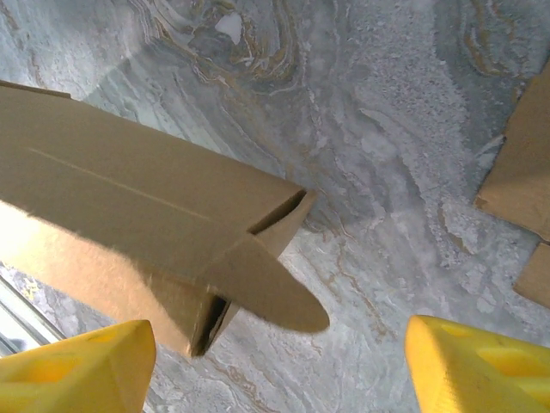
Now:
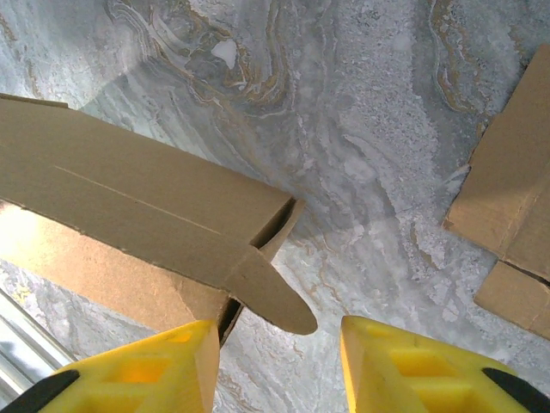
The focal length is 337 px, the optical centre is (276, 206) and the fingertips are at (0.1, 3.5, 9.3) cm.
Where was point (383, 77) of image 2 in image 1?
[402, 43]
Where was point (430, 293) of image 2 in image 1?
[462, 281]
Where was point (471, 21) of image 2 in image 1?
out of view
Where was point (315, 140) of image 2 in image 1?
[329, 116]
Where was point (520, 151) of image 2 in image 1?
out of view
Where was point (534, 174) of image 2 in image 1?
out of view
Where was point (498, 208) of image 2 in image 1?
[539, 183]
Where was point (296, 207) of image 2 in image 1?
[307, 194]
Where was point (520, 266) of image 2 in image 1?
out of view
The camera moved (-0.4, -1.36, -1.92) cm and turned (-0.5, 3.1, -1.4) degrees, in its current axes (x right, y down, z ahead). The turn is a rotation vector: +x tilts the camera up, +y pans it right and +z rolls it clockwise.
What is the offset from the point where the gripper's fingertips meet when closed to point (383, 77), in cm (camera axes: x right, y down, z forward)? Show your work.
In image 1: (402, 43)
Lens distortion: small
With the camera's turn undone = (402, 43) rotated by (0.5, -3.1, 1.4) degrees = (386, 45)
Disparity in y = 45 - 77 = -32 px
Pixels from centre = 45 - 206 = -161 px
Depth = (focal length * move down - pixels from centre * move ahead) / disparity = (337 * (-1.36) - (-161) * (-1.92)) / (-32) = (-458.32 - 309.12) / (-32) = -767.44 / (-32) = 24.0 cm
Right of the camera = (x - centre x) * depth / focal length = (383 - 276) * 24.0 / 337 = 7.6 cm
Down from the camera = (y - centre y) * depth / focal length = (77 - 206) * 24.0 / 337 = -9.2 cm
From the fingertips = (right, down, depth) - fingertips = (7.6, -9.2, 24.0) - (0.1, 3.5, 9.3) = (7.5, -12.7, 14.7) cm
Would closing now pinch that exact spot? no
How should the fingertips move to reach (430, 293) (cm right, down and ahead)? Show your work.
In image 1: (462, 281)
Lens distortion: small
With the camera's turn undone = (462, 281) rotated by (0.5, -3.1, 1.4) degrees = (437, 280)
Disparity in y = 280 - 293 = -13 px
Pixels from centre = 280 - 206 = 74 px
Depth = (focal length * move down - pixels from centre * move ahead) / disparity = (337 * (-1.36) - 74 * (-1.92)) / (-13) = (-458.32 - (-142.08)) / (-13) = -316.24 / (-13) = 24.3 cm
Right of the camera = (x - centre x) * depth / focal length = (430 - 276) * 24.3 / 337 = 11.1 cm
Down from the camera = (y - centre y) * depth / focal length = (293 - 206) * 24.3 / 337 = 6.3 cm
From the fingertips = (right, down, depth) - fingertips = (11.1, 6.3, 24.3) - (0.1, 3.5, 9.3) = (11.0, 2.8, 15.0) cm
Would closing now pinch that exact spot? no
